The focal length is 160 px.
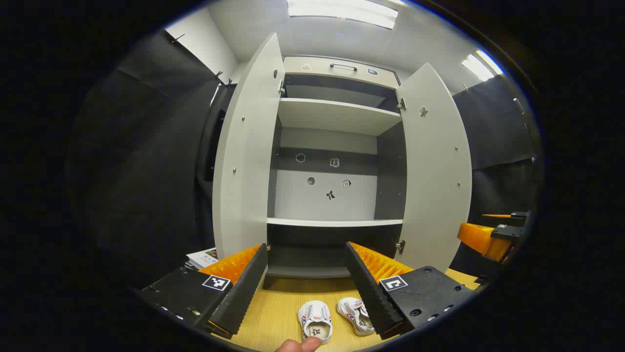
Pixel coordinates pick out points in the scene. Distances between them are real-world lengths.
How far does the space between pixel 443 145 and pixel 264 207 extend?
526 millimetres

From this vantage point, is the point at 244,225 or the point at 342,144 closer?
the point at 244,225

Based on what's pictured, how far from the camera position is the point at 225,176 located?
19.8cm

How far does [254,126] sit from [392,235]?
1.981ft

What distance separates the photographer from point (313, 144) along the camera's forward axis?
697 millimetres

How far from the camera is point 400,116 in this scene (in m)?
0.483

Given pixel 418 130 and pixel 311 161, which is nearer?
pixel 418 130

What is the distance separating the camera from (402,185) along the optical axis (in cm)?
50.0

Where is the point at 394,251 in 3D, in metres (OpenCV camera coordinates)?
(0.311, 0.308, 0.460)

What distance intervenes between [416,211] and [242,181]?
1.597 feet

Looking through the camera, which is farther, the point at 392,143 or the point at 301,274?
the point at 392,143

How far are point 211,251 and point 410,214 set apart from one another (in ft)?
2.646

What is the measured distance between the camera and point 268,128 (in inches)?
15.60

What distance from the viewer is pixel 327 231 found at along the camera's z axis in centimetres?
66.2

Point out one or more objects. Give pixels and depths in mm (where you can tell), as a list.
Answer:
- shoe cabinet (337, 117): 577 mm
- wooden tabletop (278, 318)

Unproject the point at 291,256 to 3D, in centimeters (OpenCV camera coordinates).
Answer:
(-7.6, 34.8, 53.6)

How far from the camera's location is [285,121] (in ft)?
2.112

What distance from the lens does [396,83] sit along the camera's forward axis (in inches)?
19.37
